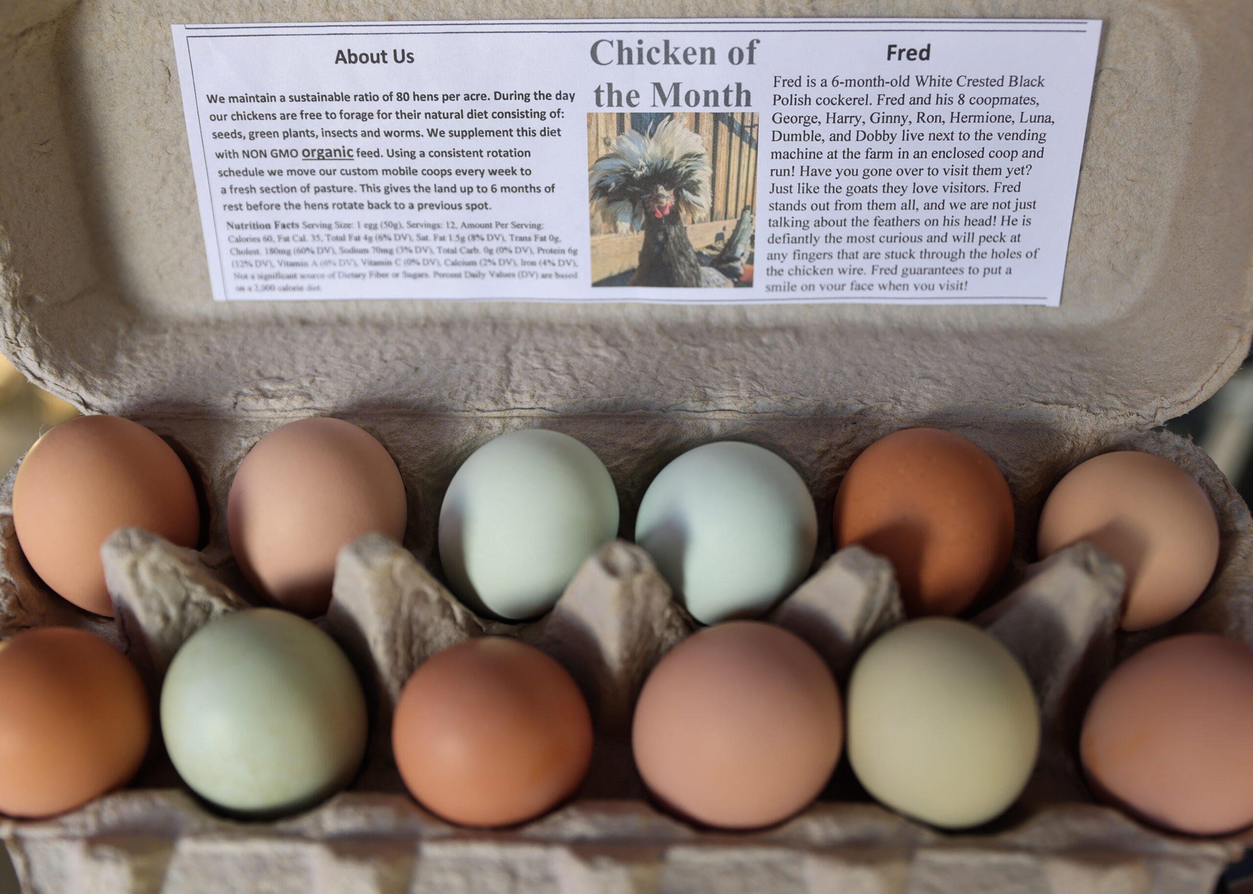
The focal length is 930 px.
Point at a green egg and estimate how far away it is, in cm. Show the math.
Pixel: (263, 714)
Endpoints: (188, 641), (338, 789)
Span in pixels = √((338 - 188)² + (789 - 641)²) = 211 px
Actual span ≈ 4.5 cm
Distance = focal length × actual span / span in pixels = 930 × 4.5 / 211 = 19.8 cm
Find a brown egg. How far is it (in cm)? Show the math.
Pixel: (737, 726)
Endpoints: (649, 787), (824, 666)
Span in pixels = √((824 - 649)² + (787 - 666)²) = 213 px
Actual span ≈ 4.4 cm
Distance = focal length × actual span / span in pixels = 930 × 4.4 / 213 = 19.2 cm
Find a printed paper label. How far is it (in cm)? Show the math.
Pixel: (643, 157)
Endpoints: (192, 157), (1075, 157)
Span in pixels = 1075 - 192 = 883 px
Actual span ≈ 25.2 cm
Distance = focal length × actual span / span in pixels = 930 × 25.2 / 883 = 26.5 cm
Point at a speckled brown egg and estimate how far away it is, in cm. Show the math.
Pixel: (490, 734)
Endpoints: (392, 734), (591, 731)
Span in pixels = √((591 - 392)² + (734 - 731)²) = 199 px
Actual span ≈ 4.1 cm
Distance = focal length × actual span / span in pixels = 930 × 4.1 / 199 = 19.2 cm
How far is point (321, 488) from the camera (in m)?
0.232
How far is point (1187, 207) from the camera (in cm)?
26.6
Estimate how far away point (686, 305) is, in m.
0.287
